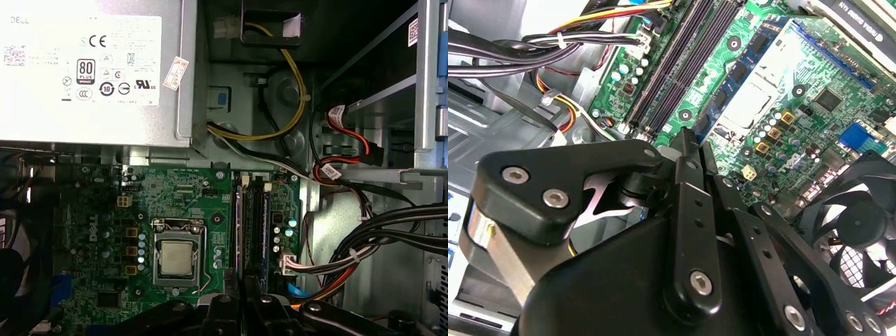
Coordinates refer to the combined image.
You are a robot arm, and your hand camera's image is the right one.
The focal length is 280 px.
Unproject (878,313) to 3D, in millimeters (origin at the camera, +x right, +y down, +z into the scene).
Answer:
(134, 95, 178)

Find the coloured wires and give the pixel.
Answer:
(571, 115)

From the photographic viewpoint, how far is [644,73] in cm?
23.8

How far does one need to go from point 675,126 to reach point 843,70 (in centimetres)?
15.7

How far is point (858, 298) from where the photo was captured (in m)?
0.089

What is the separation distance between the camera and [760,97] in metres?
0.249

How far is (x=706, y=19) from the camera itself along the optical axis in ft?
0.719

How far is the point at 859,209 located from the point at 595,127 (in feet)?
0.761

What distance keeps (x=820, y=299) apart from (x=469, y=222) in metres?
0.107

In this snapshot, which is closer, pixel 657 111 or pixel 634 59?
pixel 634 59

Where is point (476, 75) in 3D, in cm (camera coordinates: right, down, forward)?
(-12.0, -5.6, 16.8)

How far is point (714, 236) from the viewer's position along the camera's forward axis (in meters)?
0.081

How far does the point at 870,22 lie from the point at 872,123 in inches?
5.29

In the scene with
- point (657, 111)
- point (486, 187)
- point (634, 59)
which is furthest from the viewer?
point (657, 111)

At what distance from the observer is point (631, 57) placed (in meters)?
0.234

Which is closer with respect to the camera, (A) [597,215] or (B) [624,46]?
(A) [597,215]

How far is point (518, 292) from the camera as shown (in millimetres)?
67

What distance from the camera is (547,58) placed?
0.620ft
